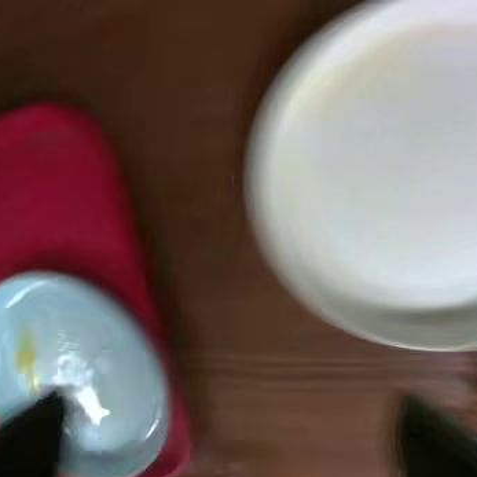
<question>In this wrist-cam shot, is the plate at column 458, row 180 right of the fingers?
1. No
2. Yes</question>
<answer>2</answer>
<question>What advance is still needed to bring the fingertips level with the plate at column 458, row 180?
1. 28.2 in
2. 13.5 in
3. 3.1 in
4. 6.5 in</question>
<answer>4</answer>
